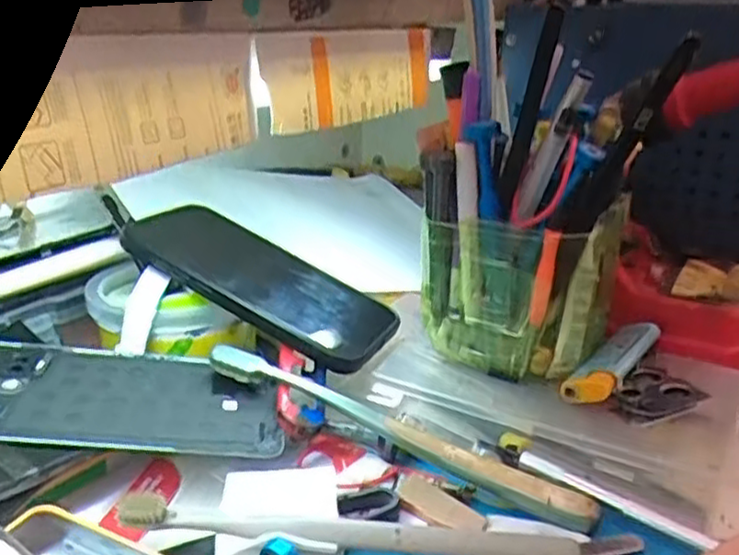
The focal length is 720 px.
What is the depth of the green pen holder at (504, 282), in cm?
36.4
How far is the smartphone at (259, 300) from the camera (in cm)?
38.5
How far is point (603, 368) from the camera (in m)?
0.346
